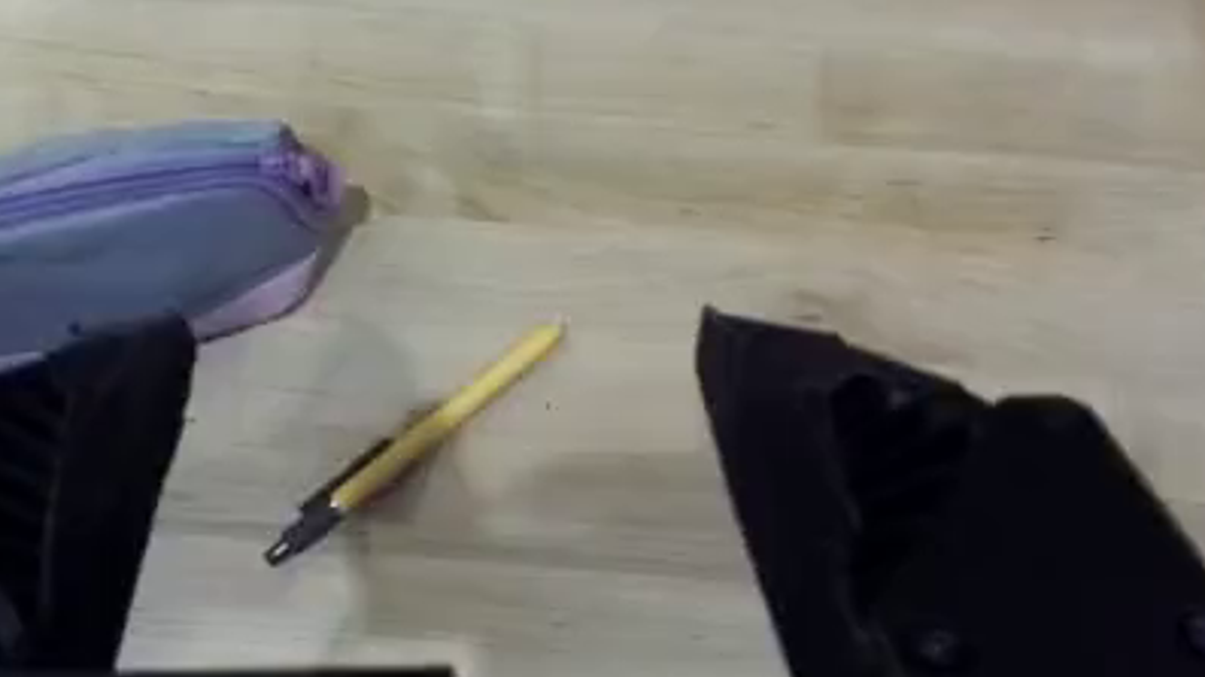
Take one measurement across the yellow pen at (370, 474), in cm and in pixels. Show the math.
Physical size ≈ 14.7 cm
Edges: (264, 558), (559, 325)
Apparent size = √((559 − 264)² + (558 − 325)²) = 376 px
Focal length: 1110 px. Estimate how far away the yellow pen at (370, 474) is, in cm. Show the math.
Depth = focal length × physical size ÷ apparent size = 1110 × 14.7 ÷ 376 = 43.4 cm
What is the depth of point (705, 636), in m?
0.423
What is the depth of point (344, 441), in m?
0.443
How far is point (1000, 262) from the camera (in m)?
0.456
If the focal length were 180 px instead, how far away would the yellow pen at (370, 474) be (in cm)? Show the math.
Depth = focal length × physical size ÷ apparent size = 180 × 14.7 ÷ 376 = 7.0 cm
